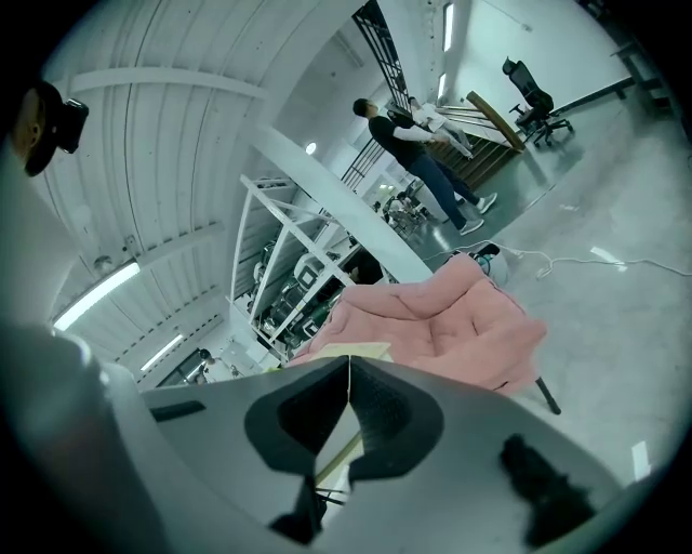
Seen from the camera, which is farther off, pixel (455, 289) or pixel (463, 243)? It's pixel (463, 243).
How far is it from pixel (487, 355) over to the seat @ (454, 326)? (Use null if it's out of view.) It comes to 419 millimeters.
